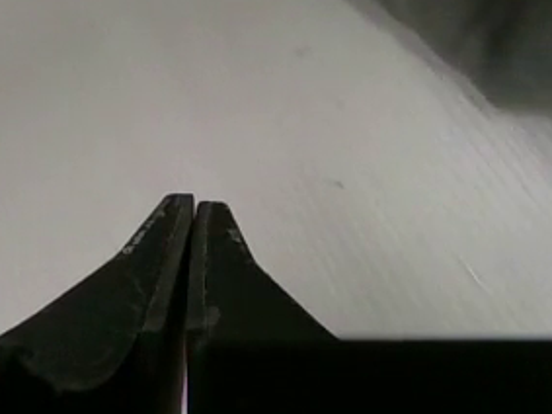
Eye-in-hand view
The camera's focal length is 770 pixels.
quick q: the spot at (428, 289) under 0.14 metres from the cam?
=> no
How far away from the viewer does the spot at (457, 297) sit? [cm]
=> 27.1 centimetres
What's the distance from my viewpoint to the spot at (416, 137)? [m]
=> 0.279 metres
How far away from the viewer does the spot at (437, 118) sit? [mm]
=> 277 millimetres
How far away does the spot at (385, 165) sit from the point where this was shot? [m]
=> 0.283 metres
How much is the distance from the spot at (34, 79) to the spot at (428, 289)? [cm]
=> 19.7 centimetres
